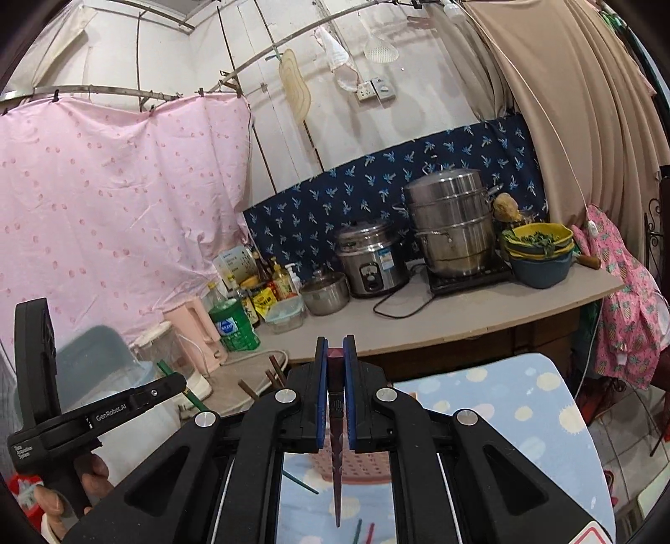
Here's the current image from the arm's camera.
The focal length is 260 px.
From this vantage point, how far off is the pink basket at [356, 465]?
31.4 centimetres.

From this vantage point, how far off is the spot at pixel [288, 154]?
122.5 centimetres.

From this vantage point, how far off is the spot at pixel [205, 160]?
99.3 centimetres.

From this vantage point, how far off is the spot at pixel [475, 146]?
88.5 centimetres.

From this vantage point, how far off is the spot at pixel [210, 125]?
99.2 centimetres.

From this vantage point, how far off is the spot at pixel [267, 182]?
130.5 centimetres.

